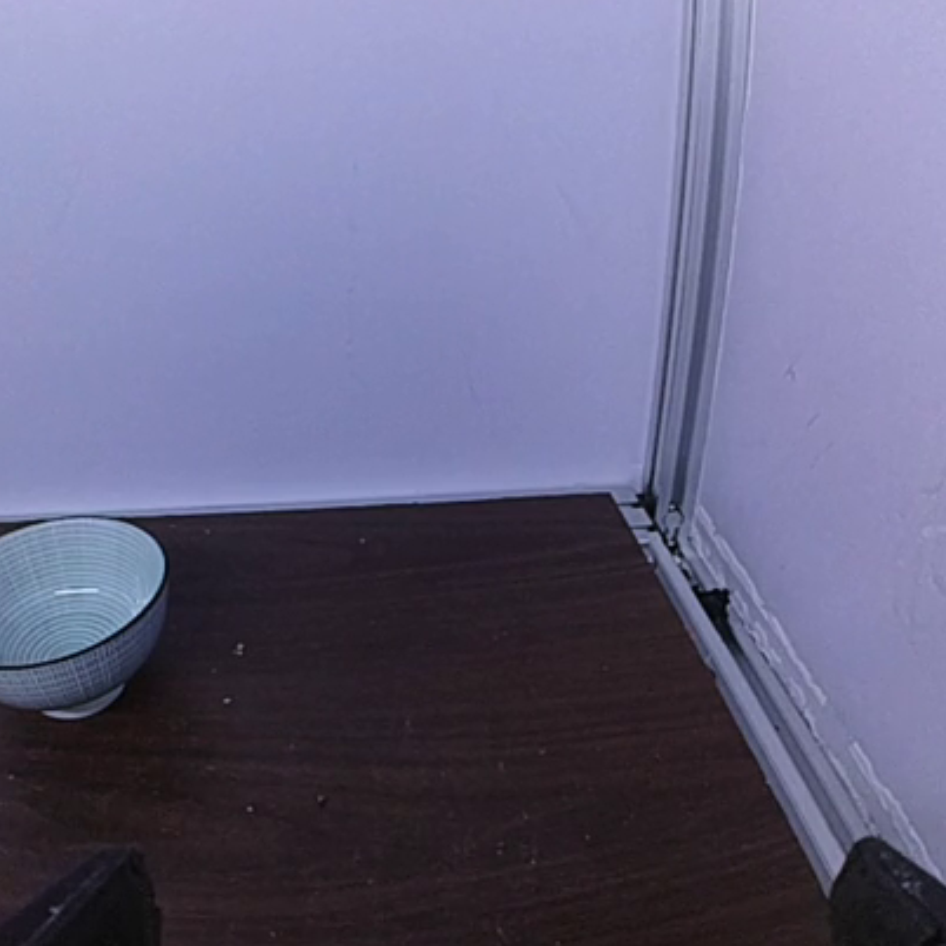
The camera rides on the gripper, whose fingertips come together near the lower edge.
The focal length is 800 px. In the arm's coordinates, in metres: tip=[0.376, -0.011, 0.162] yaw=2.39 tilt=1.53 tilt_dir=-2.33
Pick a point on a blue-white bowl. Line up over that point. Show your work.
Blue-white bowl: at (48, 613)
Spot straight below the gripper: below the picture
Offset right in the picture: about -0.204 m
Offset up in the picture: about 0.216 m
Picture right, in the arm's axes = (cos(yaw), sin(yaw)) = (cos(2.39), sin(2.39)) = (-0.731, 0.683)
Picture up, in the arm's axes = (-sin(yaw), cos(yaw)) = (-0.683, -0.731)
Move = offset right * picture right + offset up * picture up = -0.204 * (-0.731, 0.683) + 0.216 * (-0.683, -0.731) = (0.002, -0.297) m
Target = tip + move = (0.376, -0.011) + (0.002, -0.297) = (0.378, -0.308) m
Distance to move = sqrt(0.002^2 + (-0.297)^2) = 0.297 m
Lined up to begin with (within 0.02 m)? 0.297 >= 0.02, so no
